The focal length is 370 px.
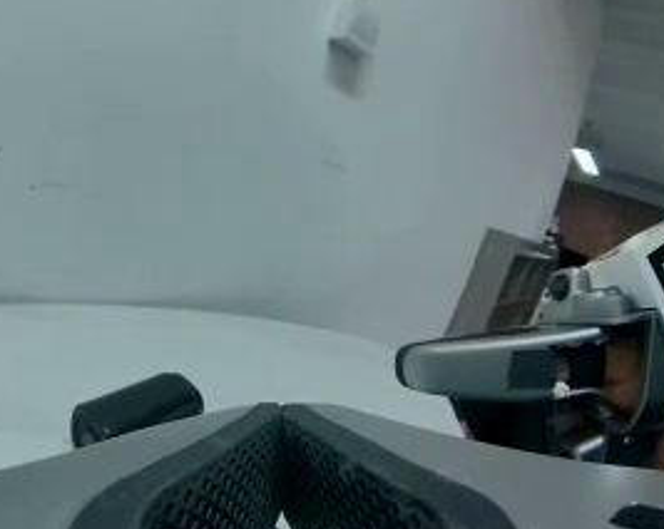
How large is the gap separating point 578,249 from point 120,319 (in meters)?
6.473

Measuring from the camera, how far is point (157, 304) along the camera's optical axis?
605mm

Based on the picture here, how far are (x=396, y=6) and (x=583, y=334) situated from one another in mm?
796

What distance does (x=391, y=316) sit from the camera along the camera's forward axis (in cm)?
119.1

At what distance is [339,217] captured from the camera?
842 mm

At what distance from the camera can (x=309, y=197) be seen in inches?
29.73

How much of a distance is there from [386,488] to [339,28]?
72.6 centimetres

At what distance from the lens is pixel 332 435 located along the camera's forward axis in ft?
0.312

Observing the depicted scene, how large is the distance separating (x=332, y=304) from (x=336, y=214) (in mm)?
241

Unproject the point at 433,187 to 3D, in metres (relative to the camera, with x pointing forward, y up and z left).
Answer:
(1.074, 0.219, -0.299)

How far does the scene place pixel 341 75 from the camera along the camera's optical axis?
0.688 meters

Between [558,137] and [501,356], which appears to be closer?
[501,356]

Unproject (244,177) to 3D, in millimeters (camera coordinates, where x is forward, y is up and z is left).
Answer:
(630, 152, 150)

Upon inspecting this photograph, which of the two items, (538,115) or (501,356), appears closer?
(501,356)

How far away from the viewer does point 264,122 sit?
61.5cm

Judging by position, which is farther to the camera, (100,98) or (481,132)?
(481,132)

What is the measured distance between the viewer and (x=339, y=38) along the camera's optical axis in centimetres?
62.5

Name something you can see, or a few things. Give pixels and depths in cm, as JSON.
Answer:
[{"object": "dryer", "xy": [140, 406], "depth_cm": 31.2}]
